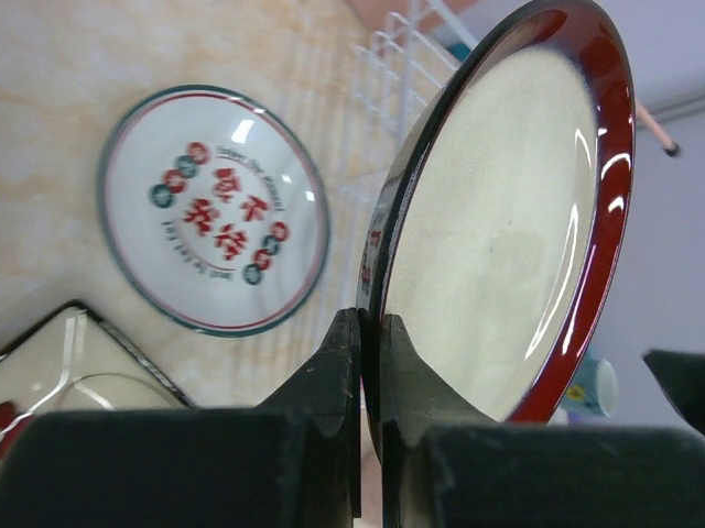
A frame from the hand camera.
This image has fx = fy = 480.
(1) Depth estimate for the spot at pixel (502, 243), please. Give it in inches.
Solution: about 8.1 inches
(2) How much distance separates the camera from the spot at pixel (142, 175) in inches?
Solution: about 14.1 inches
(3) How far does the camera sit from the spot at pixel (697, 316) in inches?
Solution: about 29.9 inches
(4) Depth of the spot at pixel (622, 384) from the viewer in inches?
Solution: about 32.6 inches
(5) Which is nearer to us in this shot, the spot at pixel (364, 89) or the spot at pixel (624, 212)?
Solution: the spot at pixel (624, 212)
